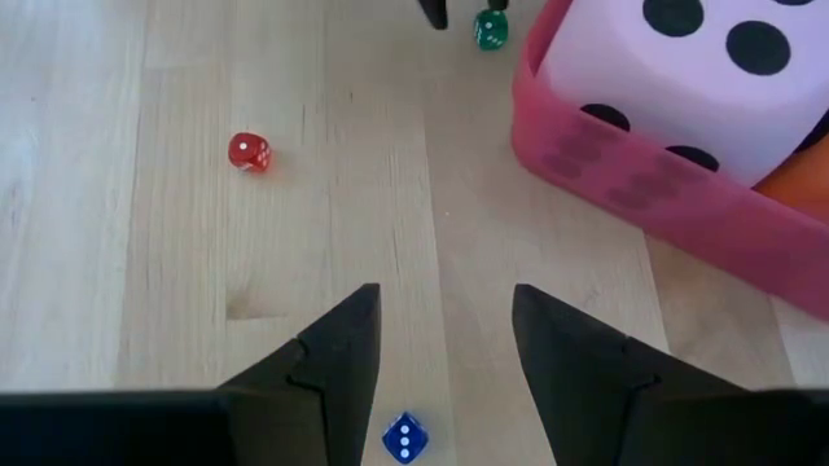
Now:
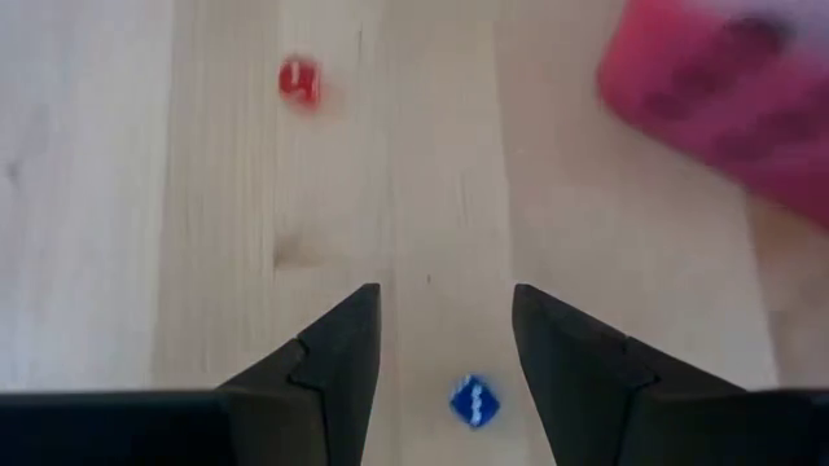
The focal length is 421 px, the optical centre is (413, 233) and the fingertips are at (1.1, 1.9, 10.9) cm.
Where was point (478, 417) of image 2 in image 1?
[407, 453]
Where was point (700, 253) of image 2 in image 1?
[607, 288]
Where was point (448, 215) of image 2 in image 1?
[384, 263]
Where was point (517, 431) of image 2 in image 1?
[448, 461]
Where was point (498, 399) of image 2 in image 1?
[426, 435]
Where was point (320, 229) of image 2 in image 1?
[267, 282]
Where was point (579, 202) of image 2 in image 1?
[501, 246]
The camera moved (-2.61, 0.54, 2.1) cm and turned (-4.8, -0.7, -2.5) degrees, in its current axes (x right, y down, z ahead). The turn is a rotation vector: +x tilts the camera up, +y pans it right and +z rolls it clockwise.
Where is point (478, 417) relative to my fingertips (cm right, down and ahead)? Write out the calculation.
Same point in image 1: (407, 453)
Lens distortion: small
With the camera's turn undone = (407, 453) rotated by (4.8, 0.7, 2.5) degrees = (404, 410)
Parallax in x = 404 − 478 = -74 px
Pixels from centre = 404 − 413 = -9 px
Depth = (focal length × move right − pixels from centre × move ahead) / parallax = (421 × (-2.61) − (-9) × 2.1) / (-74) = (-1098.81 − (-18.9)) / (-74) = -1079.91 / (-74) = 14.6 cm
Right of the camera = (x − centre x) × depth / focal length = (478 − 413) × 14.6 / 421 = 2.3 cm
Down from the camera = (y − centre y) × depth / focal length = (417 − 233) × 14.6 / 421 = 6.4 cm
From the fingertips = (right, down, depth) − fingertips = (2.3, 6.4, 14.6) − (1.1, 1.9, 10.9) = (1.2, 4.5, 3.7) cm
Would the fingertips close on that exact spot? no
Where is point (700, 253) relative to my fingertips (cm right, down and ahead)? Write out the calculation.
Same point in image 1: (607, 288)
Lens distortion: small
With the camera's turn undone = (607, 288) rotated by (4.8, 0.7, 2.5) degrees = (610, 261)
Parallax in x = 610 − 700 = -90 px
Pixels from centre = 610 − 413 = 197 px
Depth = (focal length × move right − pixels from centre × move ahead) / parallax = (421 × (-2.61) − 197 × 2.1) / (-90) = (-1098.81 − 413.7) / (-90) = -1512.51 / (-90) = 16.8 cm
Right of the camera = (x − centre x) × depth / focal length = (700 − 413) × 16.8 / 421 = 11.5 cm
Down from the camera = (y − centre y) × depth / focal length = (253 − 233) × 16.8 / 421 = 0.8 cm
From the fingertips = (right, down, depth) − fingertips = (11.5, 0.8, 16.8) − (1.1, 1.9, 10.9) = (10.4, -1.1, 5.9) cm
Would the fingertips close on that exact spot? no
